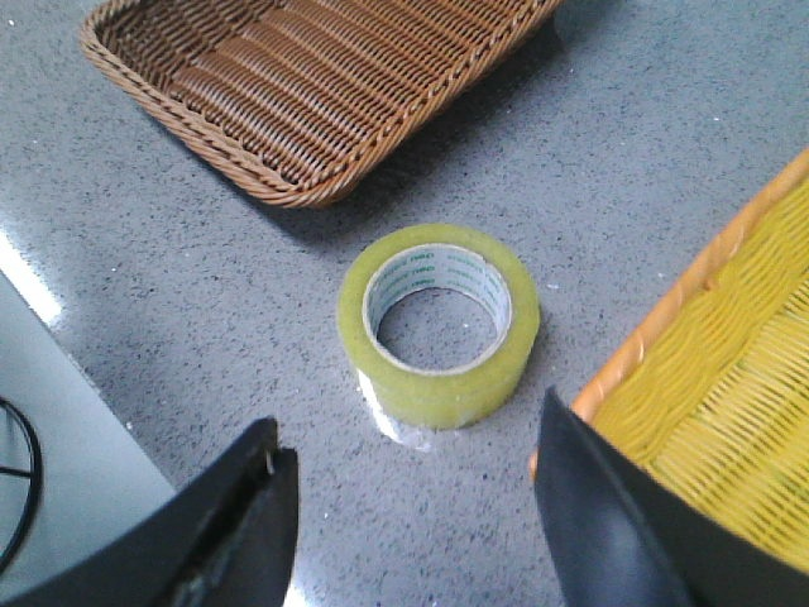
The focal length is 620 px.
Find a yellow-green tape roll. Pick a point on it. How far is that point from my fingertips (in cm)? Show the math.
Where the fingertips would meet: at (416, 459), depth ≈ 11.7 cm
Yellow-green tape roll: at (443, 256), depth ≈ 36.5 cm
Ahead = object depth − fingertip depth = 36.5 − 11.7 = 24.8 cm
Right of the fingertips ≈ 2.2 cm
Down from the fingertips ≈ -5.1 cm
Straight-line distance = √(ahead² + right² + down²) = √(24.8² + 2.2² + (-5.1)²) = 25.4 cm
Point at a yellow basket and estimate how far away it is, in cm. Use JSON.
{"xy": [700, 398], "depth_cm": 33.9}
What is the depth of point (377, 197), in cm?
43.7
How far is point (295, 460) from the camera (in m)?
0.117
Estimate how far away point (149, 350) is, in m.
0.387
